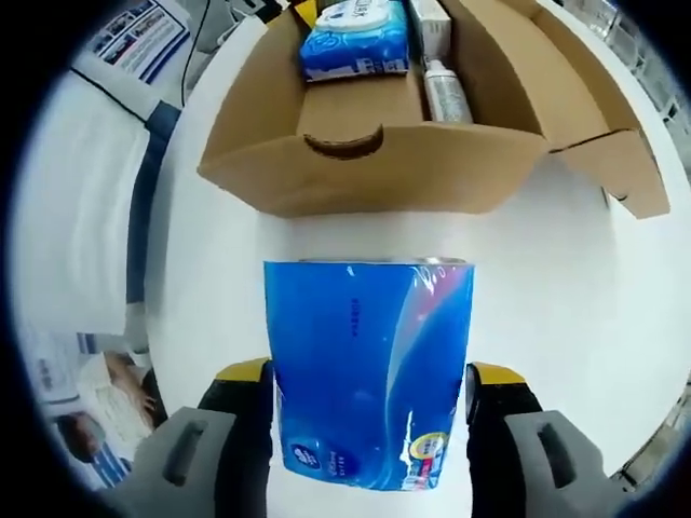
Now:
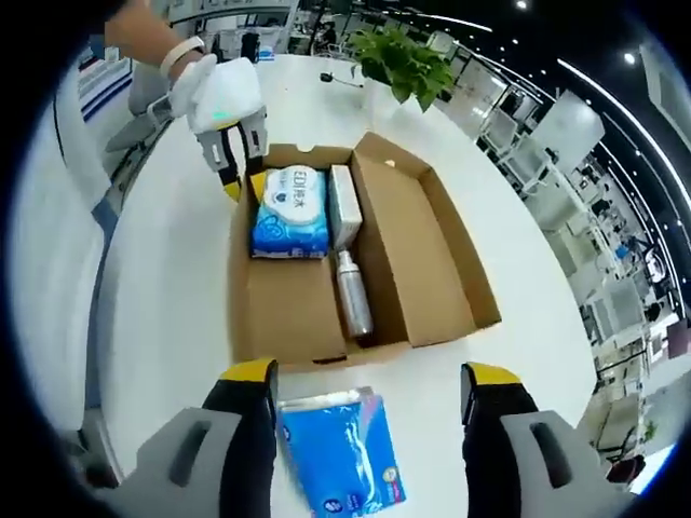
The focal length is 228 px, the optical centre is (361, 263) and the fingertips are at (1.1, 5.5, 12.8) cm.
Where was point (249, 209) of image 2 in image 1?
[299, 38]
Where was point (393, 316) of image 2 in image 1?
[512, 111]
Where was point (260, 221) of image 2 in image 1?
[309, 39]
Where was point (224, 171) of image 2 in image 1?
[261, 11]
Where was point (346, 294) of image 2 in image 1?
[434, 98]
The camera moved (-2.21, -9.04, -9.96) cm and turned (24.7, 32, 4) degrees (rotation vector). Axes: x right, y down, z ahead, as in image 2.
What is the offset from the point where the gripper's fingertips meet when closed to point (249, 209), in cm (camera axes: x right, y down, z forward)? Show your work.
Same point in image 1: (299, 38)
Lens distortion: large, but it has little effect on this depth
Without the rotation = (299, 38) rotated by (-24.7, -32, -4) degrees = (152, 149)
Parallax in x = 152 − 249 = -97 px
Pixels from centre = 152 − 361 = -209 px
Depth = (focal length × move right − pixels from centre × move ahead) / parallax = (228 × (-2.21) − (-209) × (-9.96)) / (-97) = (-503.88 − 2081.64) / (-97) = -2585.52 / (-97) = 26.7 cm
Right of the camera ≈ -14.7 cm
Down from the camera ≈ -6.9 cm
From the fingertips = (right, down, depth) − fingertips = (-14.7, -6.9, 26.7) − (1.1, 5.5, 12.8) = (-15.8, -12.4, 13.9) cm
Between the fingers? no
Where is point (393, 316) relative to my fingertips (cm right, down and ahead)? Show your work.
Same point in image 1: (512, 111)
Lens distortion: too large to triangulate
Depth ≈ 22.2 cm
Right of the camera ≈ 3.2 cm
Down from the camera ≈ 5.4 cm
From the fingertips = (right, down, depth) − fingertips = (3.2, 5.4, 22.2) − (1.1, 5.5, 12.8) = (2.1, -0.1, 9.4) cm
Between the fingers? no
